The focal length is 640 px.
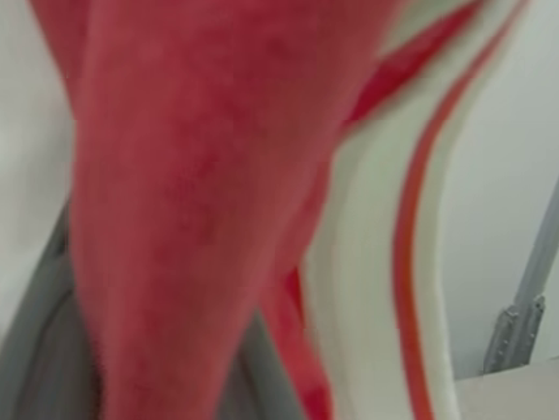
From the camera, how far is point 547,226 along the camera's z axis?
1134mm

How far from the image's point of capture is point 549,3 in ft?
2.886

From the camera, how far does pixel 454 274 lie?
1.050 metres

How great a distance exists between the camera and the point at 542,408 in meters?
0.683

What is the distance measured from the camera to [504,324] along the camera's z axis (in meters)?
1.198

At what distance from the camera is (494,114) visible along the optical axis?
921 millimetres
